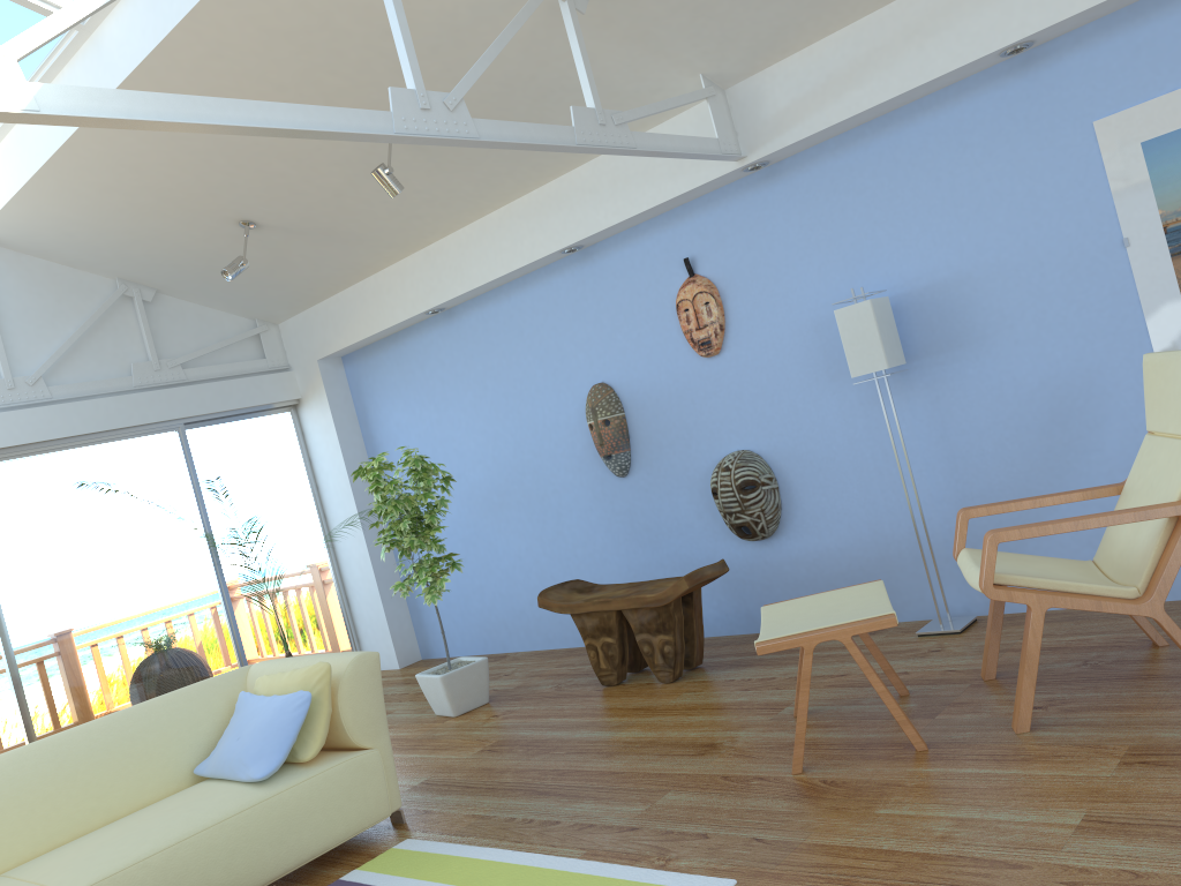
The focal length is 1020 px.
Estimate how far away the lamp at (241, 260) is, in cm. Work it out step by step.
Endpoints: (252, 221), (229, 282)
Real size ≈ 36.8 cm
Size in the image = √((252 - 229)² + (282 - 221)²) = 65 px
Distance = focal length · real size / size in the image = 1020 · 36.8 / 65 = 577.5 cm
